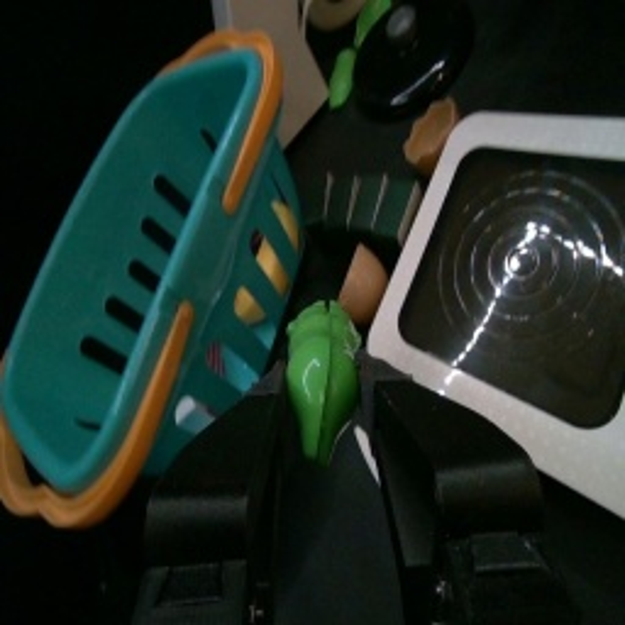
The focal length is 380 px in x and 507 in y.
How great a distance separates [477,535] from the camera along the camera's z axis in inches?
2.81

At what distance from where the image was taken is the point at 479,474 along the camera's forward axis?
7.3 centimetres

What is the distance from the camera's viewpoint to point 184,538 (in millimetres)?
69

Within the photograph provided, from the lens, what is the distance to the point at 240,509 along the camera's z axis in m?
0.070

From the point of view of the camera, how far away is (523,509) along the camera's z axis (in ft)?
0.235

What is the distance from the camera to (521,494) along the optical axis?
7.2cm

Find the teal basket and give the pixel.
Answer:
(137, 269)
